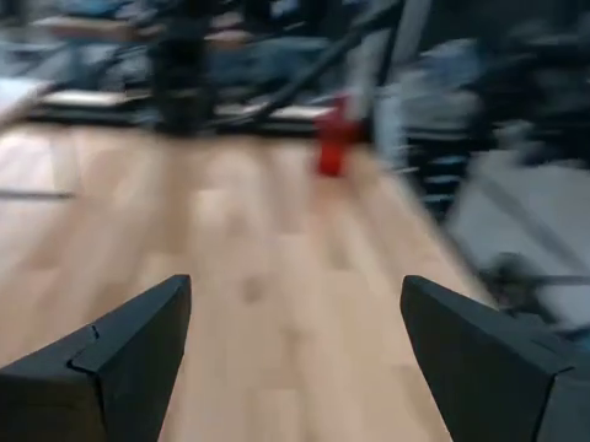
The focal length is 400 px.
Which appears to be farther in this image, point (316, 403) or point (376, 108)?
point (376, 108)

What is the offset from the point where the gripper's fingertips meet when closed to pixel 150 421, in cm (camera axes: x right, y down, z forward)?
(-3.1, 2.0, -3.3)

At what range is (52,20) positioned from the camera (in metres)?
1.465

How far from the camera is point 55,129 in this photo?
658 mm

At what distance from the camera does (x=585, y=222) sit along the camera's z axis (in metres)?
2.481

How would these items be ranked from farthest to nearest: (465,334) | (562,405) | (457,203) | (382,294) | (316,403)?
(457,203), (382,294), (316,403), (465,334), (562,405)

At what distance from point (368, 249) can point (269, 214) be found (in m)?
0.136

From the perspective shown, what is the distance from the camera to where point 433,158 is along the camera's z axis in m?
0.817

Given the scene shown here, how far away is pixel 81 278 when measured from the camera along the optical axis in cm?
38.3

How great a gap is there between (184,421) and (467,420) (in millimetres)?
254

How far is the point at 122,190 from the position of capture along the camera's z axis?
1.730ft

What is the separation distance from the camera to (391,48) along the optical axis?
0.687 metres

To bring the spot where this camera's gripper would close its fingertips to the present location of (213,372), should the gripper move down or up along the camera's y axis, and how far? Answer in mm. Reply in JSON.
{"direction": "down", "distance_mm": 104}

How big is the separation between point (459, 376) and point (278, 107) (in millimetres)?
682

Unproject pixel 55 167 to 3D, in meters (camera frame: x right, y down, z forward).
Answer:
(-0.347, -0.078, 0.552)

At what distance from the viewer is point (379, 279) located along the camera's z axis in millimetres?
452

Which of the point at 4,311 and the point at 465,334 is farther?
the point at 4,311

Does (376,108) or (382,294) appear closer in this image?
(382,294)

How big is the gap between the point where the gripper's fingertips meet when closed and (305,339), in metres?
0.269

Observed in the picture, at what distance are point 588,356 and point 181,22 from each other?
54.1 cm

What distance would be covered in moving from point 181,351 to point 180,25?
1.636 ft

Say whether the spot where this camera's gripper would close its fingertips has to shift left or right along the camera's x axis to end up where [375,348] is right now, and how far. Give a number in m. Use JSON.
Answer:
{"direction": "right", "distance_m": 0.071}

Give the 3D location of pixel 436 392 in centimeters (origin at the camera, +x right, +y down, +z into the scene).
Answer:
(3.2, 3.9, 9.2)

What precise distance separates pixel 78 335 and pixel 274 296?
342 mm

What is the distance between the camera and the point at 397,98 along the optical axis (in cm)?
72.4

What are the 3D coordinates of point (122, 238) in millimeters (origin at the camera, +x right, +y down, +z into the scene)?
(-198, 20, 442)

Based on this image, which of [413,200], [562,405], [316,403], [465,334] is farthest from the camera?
[413,200]
